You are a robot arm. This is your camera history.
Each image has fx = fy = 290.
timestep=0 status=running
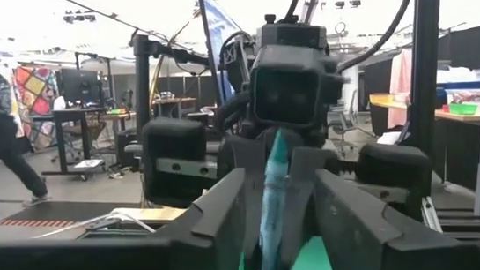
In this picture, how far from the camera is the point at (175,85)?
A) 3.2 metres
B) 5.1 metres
B
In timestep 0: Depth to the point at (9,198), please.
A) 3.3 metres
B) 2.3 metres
A
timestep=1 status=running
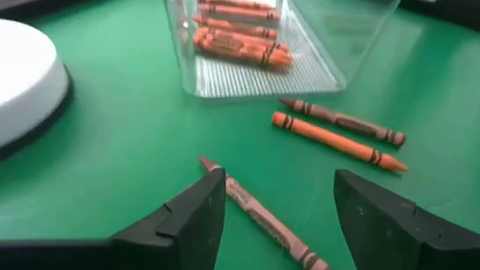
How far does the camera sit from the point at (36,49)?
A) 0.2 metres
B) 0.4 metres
A
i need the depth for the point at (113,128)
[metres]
0.2 metres.
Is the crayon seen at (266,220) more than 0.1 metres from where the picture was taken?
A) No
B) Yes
B
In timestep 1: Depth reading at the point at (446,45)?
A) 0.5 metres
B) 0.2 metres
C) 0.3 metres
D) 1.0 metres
C
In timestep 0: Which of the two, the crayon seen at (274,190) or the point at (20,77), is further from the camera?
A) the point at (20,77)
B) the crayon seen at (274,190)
A
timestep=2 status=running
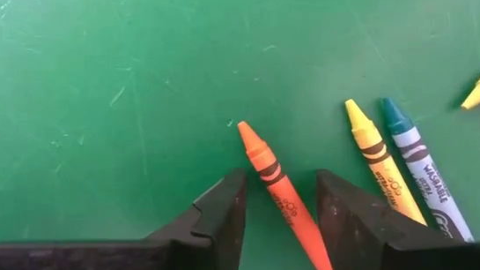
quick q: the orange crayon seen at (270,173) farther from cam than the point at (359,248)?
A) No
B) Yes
B
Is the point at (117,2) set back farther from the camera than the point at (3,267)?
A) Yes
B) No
A
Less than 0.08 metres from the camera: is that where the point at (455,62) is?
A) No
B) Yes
A
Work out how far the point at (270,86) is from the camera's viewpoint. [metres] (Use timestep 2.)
0.1 metres.
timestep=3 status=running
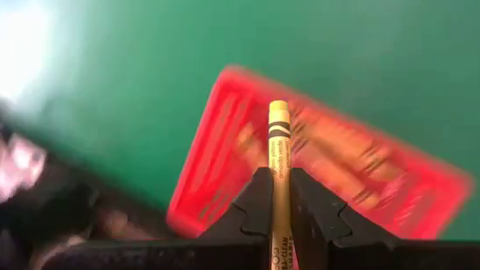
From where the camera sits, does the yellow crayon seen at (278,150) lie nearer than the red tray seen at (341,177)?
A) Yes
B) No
A
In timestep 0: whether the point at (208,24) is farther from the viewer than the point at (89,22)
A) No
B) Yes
A
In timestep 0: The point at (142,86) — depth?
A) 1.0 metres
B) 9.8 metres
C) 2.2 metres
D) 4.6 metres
A
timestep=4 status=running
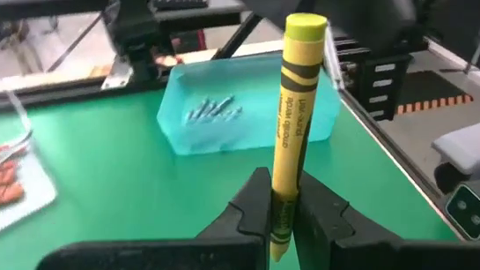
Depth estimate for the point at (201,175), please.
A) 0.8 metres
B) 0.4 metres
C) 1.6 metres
B
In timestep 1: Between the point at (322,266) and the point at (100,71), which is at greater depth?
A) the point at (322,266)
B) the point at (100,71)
B
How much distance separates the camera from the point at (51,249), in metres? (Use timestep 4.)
0.3 metres.
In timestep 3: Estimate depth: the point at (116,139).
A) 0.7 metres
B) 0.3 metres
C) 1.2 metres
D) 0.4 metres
B
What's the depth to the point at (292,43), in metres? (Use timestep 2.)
0.1 metres.
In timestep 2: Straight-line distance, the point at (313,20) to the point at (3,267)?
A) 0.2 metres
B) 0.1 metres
B
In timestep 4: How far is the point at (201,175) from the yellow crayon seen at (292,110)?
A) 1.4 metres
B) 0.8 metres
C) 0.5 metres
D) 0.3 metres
D
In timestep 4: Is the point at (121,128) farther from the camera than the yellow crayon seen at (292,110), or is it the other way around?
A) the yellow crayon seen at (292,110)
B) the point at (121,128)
B
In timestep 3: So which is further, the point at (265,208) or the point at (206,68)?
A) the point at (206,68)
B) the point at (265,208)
A
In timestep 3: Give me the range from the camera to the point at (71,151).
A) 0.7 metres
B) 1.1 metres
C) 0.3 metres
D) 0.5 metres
C
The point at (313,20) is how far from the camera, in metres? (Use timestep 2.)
0.1 metres.
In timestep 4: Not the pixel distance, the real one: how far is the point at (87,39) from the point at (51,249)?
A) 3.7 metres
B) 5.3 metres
A
